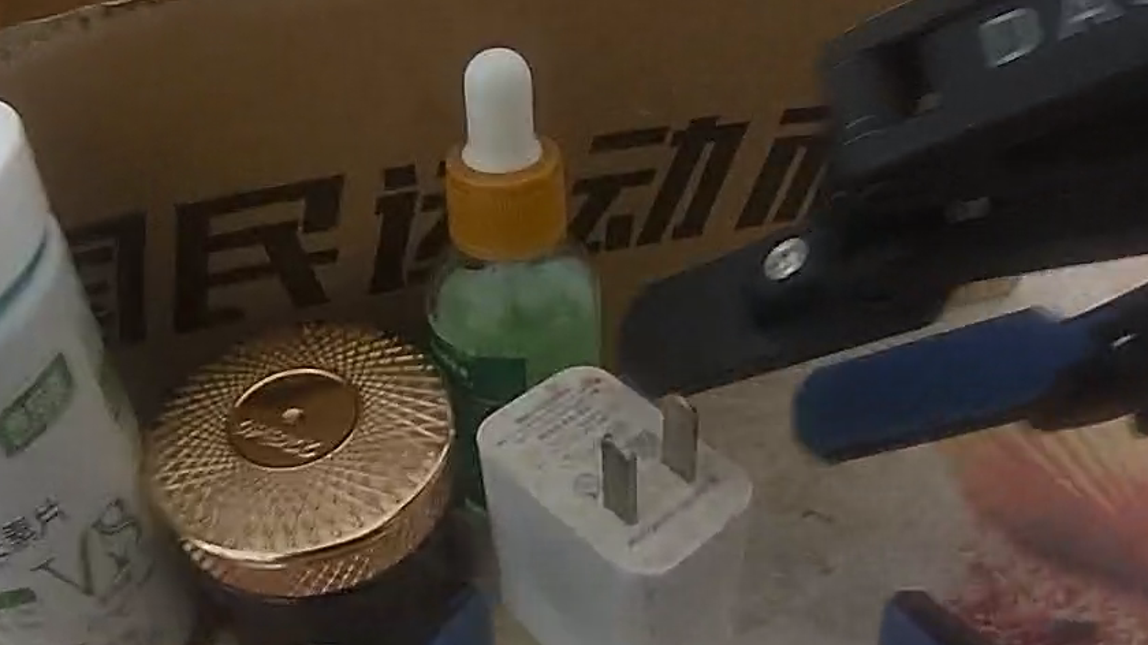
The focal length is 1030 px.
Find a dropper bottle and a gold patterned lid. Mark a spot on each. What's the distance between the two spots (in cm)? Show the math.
Dropper bottle: pixel (517, 321), depth ≈ 17.4 cm
Gold patterned lid: pixel (297, 457), depth ≈ 16.0 cm
Offset in the image plane ≈ 4.2 cm
Depth offset = 17.4 - 16.0 = 1.4 cm
Total distance = √(offset in the image plane² + depth offset²) = √(4.2² + 1.4²) = 4.4 cm
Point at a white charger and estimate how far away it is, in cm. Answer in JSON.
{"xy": [615, 518], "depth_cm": 15.2}
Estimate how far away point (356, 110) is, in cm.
16.8
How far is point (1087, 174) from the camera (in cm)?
9.5
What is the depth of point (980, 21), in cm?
9.2
